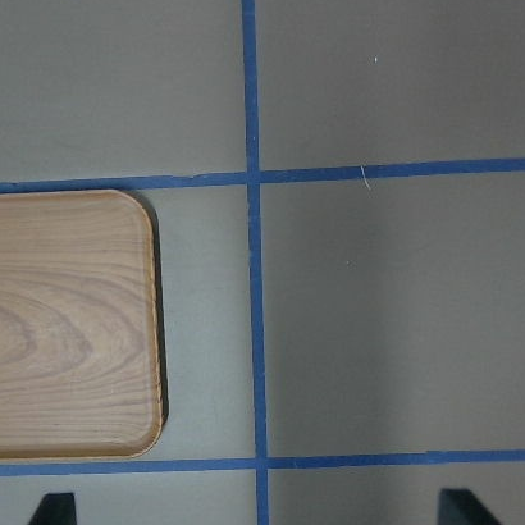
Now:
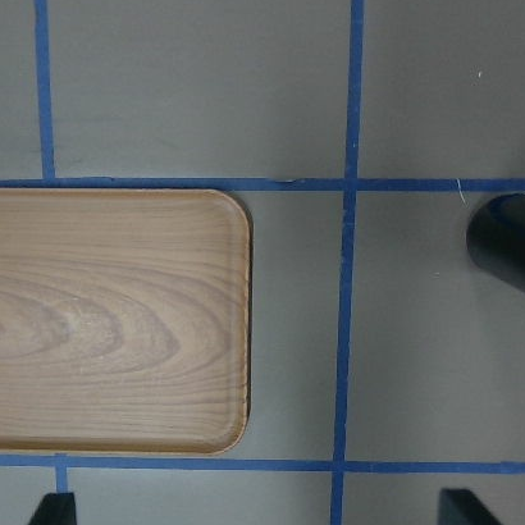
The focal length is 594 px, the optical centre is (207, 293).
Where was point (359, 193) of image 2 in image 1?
[262, 186]
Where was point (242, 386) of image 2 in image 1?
[156, 386]
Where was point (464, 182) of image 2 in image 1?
[368, 169]
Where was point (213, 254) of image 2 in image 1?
[119, 254]
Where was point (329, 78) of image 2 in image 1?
[223, 72]
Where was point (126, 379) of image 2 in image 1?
[41, 385]
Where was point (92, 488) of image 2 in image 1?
[17, 497]
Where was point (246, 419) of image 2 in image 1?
[162, 419]
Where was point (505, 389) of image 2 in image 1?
[425, 378]
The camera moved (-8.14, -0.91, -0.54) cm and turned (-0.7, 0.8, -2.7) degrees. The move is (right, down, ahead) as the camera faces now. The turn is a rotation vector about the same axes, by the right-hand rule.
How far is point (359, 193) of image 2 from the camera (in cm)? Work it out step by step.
In image 1: (262, 186)
Lens distortion: small
Corrected for the turn = (262, 186) rotated by (0.7, -0.8, 2.7) degrees = (259, 181)
Disparity in x = 259 - 359 = -100 px
Pixels from centre = 259 - 207 = 52 px
Depth = (focal length * move right - pixels from centre * move ahead) / disparity = (594 * (-8.14) - 52 * (-0.54)) / (-100) = (-4835.16 - (-28.08)) / (-100) = -4807.08 / (-100) = 48.1 cm
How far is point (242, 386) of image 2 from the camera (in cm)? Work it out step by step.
In image 1: (156, 386)
Lens distortion: small
Corrected for the turn = (156, 386) rotated by (0.7, -0.8, 2.7) degrees = (144, 376)
Disparity in x = 144 - 242 = -98 px
Pixels from centre = 144 - 207 = -63 px
Depth = (focal length * move right - pixels from centre * move ahead) / disparity = (594 * (-8.14) - (-63) * (-0.54)) / (-98) = (-4835.16 - 34.02) / (-98) = -4869.18 / (-98) = 49.7 cm
